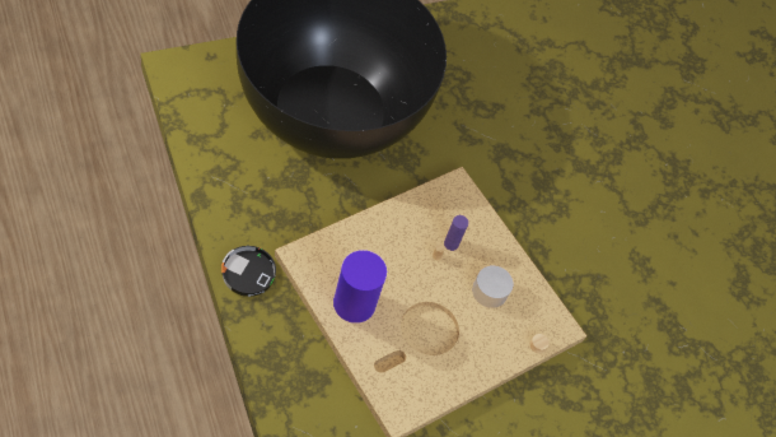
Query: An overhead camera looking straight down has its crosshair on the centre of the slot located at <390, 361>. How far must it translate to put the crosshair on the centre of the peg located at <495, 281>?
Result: 4.9 in.
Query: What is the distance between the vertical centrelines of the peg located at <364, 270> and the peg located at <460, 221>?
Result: 4.6 in.
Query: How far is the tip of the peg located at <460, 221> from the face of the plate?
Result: 1.6 in.
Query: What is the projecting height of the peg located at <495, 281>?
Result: 0.8 in.
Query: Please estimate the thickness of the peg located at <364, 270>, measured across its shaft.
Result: 1.6 in.
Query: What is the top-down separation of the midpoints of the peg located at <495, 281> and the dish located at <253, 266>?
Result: 8.9 in.
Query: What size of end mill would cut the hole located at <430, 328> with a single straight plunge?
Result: 2.1 in.
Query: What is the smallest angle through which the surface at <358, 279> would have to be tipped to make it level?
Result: 1 degree.
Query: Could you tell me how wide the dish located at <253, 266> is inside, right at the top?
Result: 1.9 in.
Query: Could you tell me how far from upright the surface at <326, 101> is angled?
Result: 90 degrees.
